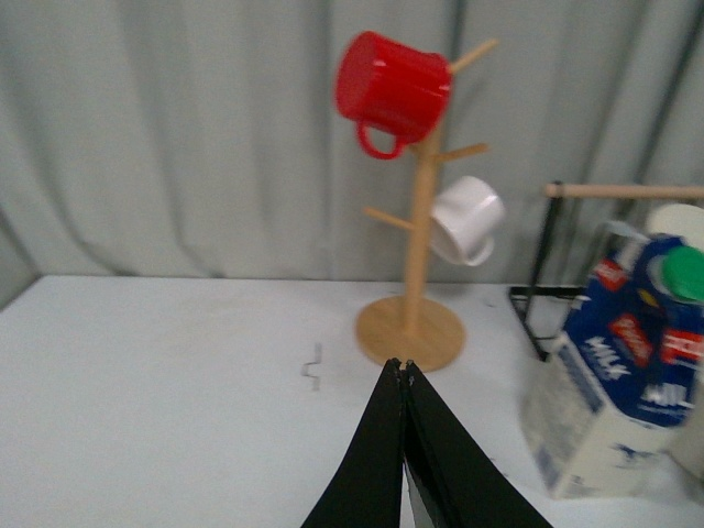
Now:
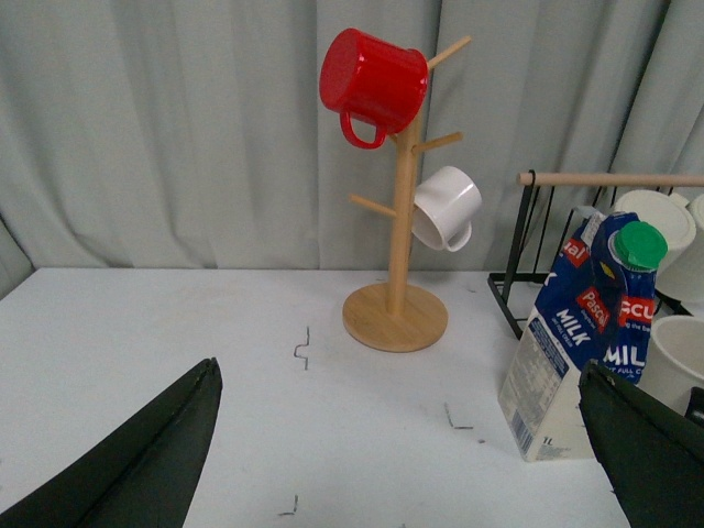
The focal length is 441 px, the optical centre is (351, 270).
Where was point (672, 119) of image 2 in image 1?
out of view
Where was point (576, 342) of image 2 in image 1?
[614, 376]
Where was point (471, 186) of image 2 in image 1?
[493, 198]
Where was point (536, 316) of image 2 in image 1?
[566, 342]
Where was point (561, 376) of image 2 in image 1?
[595, 412]
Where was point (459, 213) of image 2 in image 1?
[480, 226]
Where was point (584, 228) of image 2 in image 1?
[622, 249]
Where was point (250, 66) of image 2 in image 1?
[260, 70]
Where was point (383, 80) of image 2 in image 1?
[402, 87]
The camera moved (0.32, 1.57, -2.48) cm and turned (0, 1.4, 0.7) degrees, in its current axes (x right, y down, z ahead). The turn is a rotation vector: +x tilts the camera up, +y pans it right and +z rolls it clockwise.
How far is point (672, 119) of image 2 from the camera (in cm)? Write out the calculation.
Match in image 1: out of view, so can't triangulate
Depth ≈ 47.3 cm
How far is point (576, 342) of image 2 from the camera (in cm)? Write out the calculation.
Match in image 1: (614, 376)
Lens distortion: small
Without the rotation = (614, 376) rotated by (0, -1.4, -0.7) degrees = (601, 371)
Shift in y = 371 - 342 = 29 px
Pixels from centre = 371 - 270 = 101 px
Depth = (focal length × move down - pixels from centre × move ahead) / shift = (441 × 1.57 - 101 × (-2.48)) / 29 = (692.37 - (-250.48)) / 29 = 942.85 / 29 = 32.5 cm
